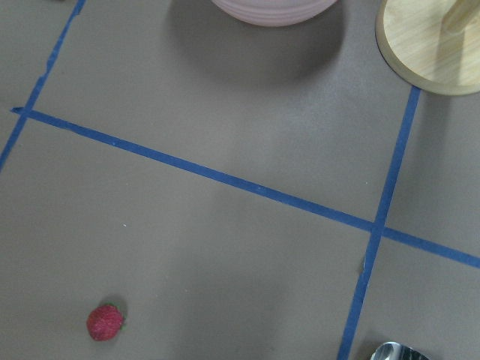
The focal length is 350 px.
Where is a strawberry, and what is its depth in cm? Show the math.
Location: (106, 320)
Edges: (97, 307), (112, 337)
Size in pixels = sqrt((112 - 97)^2 + (337 - 307)^2) = 34 px
Real size: about 3.0 cm
Depth = focal length * real size / size in pixels = 350 * 3.0 / 34 = 30.9 cm
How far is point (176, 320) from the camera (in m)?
0.334
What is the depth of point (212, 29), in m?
0.398
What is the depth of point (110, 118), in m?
0.382
